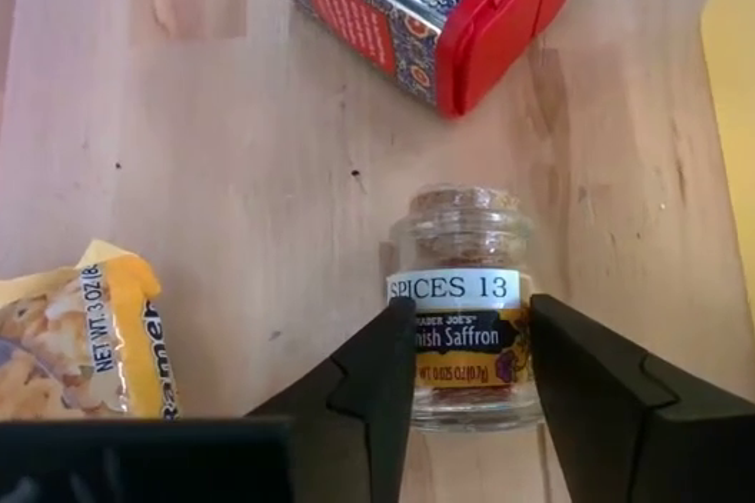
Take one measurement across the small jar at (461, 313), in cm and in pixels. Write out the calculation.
True size: about 5.4 cm
Edges: (454, 186), (469, 430)
Size in pixels = sqrt((469 - 454)^2 + (430 - 186)^2) = 244 px
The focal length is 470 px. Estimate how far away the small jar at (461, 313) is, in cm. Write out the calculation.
Depth = focal length * true size / size in pixels = 470 * 5.4 / 244 = 10.4 cm
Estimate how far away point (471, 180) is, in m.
0.14
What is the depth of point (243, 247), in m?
0.14
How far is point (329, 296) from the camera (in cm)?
13.6
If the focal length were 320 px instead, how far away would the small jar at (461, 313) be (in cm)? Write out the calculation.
Depth = focal length * true size / size in pixels = 320 * 5.4 / 244 = 7.1 cm
